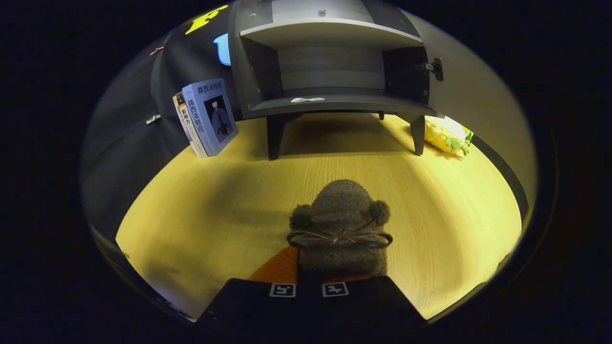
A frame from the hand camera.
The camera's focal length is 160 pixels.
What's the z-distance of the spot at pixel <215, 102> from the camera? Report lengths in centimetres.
The spot at pixel <215, 102> sits about 32.6 cm away.
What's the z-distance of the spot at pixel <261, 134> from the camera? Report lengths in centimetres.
The spot at pixel <261, 134> sits about 41.9 cm away.
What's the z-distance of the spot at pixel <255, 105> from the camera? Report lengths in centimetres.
The spot at pixel <255, 105> sits about 23.7 cm away.
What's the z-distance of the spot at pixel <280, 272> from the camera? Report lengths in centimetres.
The spot at pixel <280, 272> sits about 8.8 cm away.
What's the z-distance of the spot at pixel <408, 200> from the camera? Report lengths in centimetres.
The spot at pixel <408, 200> sits about 19.5 cm away.
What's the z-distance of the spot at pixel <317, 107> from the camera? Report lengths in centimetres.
The spot at pixel <317, 107> sits about 21.0 cm away.
